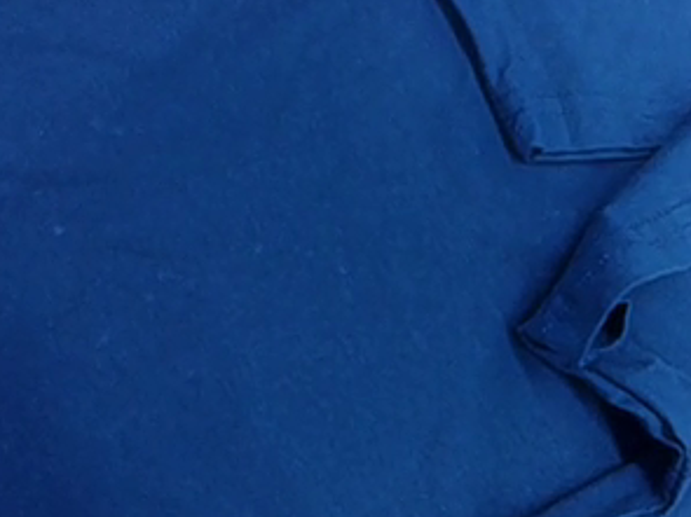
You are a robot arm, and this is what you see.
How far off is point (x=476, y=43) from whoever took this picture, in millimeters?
239 millimeters

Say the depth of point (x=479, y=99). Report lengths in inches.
9.4 inches

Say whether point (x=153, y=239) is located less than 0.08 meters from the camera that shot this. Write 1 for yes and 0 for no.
0

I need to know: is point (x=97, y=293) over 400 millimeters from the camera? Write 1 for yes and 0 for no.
0

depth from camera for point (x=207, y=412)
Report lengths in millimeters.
195 millimeters

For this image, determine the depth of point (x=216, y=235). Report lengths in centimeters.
20.3 centimeters

